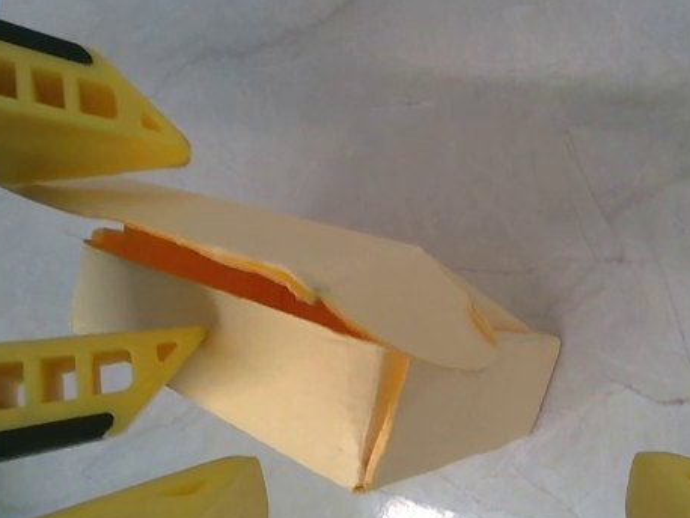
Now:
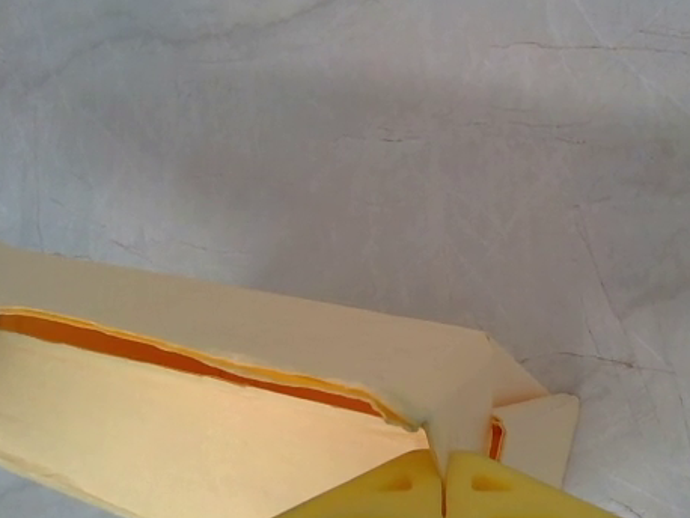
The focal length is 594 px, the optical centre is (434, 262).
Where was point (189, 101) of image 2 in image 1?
[252, 100]
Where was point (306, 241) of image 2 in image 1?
[349, 198]
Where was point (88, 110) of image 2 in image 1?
[176, 121]
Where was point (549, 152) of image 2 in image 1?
[540, 90]
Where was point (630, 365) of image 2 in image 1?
[621, 260]
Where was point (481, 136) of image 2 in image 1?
[483, 86]
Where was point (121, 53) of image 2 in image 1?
[199, 71]
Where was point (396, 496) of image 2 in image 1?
on the gripper
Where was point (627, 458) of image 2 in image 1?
[624, 342]
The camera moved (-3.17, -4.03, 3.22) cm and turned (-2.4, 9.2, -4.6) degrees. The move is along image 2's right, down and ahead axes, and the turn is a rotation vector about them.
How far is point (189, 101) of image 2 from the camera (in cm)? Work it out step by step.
Same point in image 1: (252, 100)
Lens distortion: small
Corrected for the turn = (252, 100) rotated by (2.4, -9.2, 4.6) degrees = (154, 42)
Disparity in y = 42 - 101 = -59 px
Pixels from centre = 42 - 262 = -220 px
Depth = (focal length * move down - pixels from centre * move ahead) / disparity = (594 * (-4.03) - (-220) * 3.22) / (-59) = (-2393.82 - (-708.4)) / (-59) = -1685.42 / (-59) = 28.6 cm
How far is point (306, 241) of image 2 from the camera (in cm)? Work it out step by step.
Same point in image 1: (349, 198)
Lens distortion: small
Corrected for the turn = (349, 198) rotated by (2.4, -9.2, 4.6) degrees = (255, 159)
Disparity in y = 159 - 241 = -82 px
Pixels from centre = 159 - 262 = -103 px
Depth = (focal length * move down - pixels from centre * move ahead) / disparity = (594 * (-4.03) - (-103) * 3.22) / (-82) = (-2393.82 - (-331.66)) / (-82) = -2062.16 / (-82) = 25.1 cm
